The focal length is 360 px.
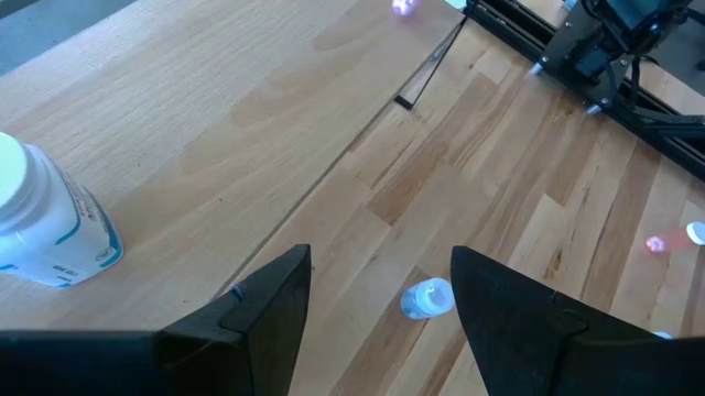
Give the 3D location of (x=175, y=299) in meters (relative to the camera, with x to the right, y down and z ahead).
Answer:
(-0.100, 0.055, 0.198)

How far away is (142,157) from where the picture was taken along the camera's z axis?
0.733 feet

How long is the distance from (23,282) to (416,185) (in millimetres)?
353

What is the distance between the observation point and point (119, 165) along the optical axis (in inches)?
8.61

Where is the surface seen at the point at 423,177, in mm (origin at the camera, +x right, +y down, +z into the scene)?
(83, -29, 435)

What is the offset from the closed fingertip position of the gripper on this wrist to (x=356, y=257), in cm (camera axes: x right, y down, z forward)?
(-0.9, 4.1, 27.1)

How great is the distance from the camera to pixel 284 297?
0.248ft

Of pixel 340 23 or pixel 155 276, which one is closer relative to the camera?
pixel 155 276

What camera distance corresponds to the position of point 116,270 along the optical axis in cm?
19.7

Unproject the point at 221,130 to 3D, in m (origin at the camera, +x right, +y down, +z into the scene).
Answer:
(-0.090, -0.048, 0.242)

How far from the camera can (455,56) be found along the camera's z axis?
523 mm

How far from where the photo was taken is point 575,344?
0.186ft

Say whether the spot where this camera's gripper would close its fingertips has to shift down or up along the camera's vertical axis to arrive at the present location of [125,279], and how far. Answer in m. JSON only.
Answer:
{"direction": "down", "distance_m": 0.025}

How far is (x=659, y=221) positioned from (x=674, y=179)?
88 millimetres

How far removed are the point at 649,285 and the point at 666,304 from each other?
0.03 meters

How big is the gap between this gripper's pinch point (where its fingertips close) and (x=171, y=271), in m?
0.15

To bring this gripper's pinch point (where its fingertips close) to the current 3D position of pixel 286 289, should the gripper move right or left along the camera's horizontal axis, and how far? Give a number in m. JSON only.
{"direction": "left", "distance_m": 0.025}

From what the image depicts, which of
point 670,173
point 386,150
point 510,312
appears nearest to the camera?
point 510,312

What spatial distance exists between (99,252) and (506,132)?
47.4 centimetres

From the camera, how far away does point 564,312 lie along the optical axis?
0.07 meters

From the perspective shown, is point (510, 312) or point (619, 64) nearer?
point (510, 312)

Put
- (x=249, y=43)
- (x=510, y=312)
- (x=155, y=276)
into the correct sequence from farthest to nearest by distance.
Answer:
(x=249, y=43) → (x=155, y=276) → (x=510, y=312)

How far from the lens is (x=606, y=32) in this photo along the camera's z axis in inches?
18.92

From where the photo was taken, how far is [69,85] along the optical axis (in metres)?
0.23

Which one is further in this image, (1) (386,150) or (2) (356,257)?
(1) (386,150)

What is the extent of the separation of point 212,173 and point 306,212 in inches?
6.56

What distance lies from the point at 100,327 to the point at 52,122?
0.431 feet
